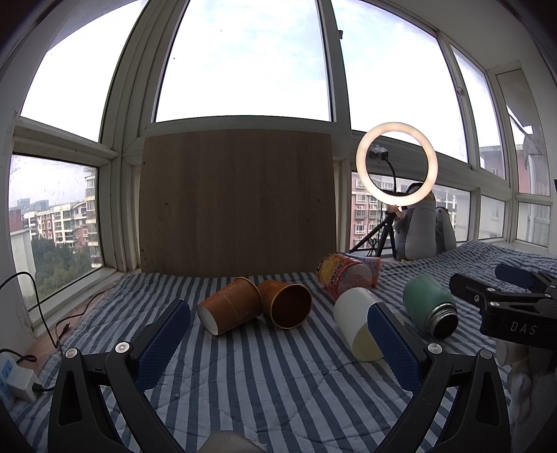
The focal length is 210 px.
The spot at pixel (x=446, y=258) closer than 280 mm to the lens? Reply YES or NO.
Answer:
NO
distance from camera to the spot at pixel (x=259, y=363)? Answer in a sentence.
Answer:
Relative to the camera, the spot at pixel (x=259, y=363) sits at a depth of 232 mm.
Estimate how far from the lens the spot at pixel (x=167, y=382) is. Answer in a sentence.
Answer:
From the viewpoint of this photo, the spot at pixel (x=167, y=382) is 176 mm away.
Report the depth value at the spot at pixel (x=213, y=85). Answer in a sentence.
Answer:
From where the picture was taken, the spot at pixel (x=213, y=85) is about 545 mm away.
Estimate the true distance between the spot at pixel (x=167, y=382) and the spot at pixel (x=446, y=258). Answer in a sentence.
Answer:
The real-world distance between the spot at pixel (x=167, y=382) and the spot at pixel (x=446, y=258) is approximately 846 mm.
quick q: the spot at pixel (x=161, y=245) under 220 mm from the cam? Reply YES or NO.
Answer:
NO
